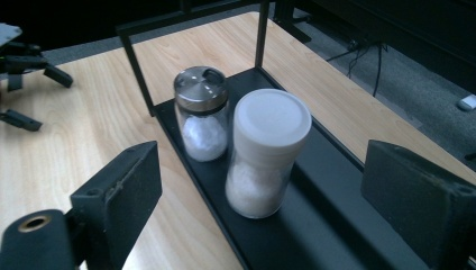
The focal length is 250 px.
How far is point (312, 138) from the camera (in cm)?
34.1
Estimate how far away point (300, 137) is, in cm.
16.6
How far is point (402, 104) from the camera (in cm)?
140.8
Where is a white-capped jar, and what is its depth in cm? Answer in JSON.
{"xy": [264, 152], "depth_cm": 17.0}
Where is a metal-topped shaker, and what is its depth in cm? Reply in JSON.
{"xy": [202, 113], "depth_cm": 24.1}
